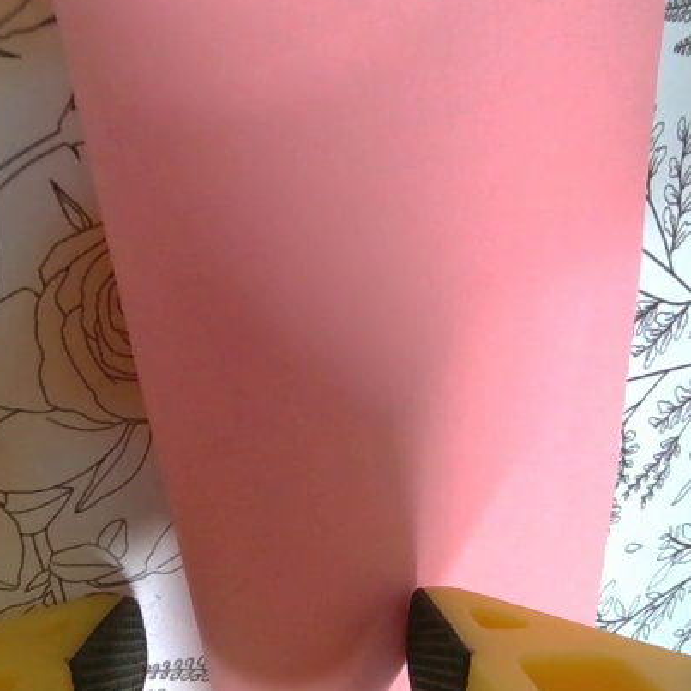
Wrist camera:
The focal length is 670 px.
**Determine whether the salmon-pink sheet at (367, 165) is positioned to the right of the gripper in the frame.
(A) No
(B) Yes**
(B)

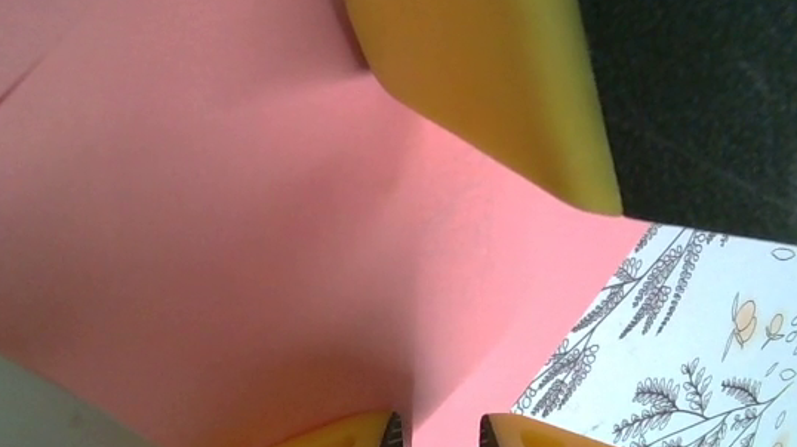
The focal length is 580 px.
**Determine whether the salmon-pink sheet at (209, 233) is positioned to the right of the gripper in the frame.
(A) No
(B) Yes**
(A)

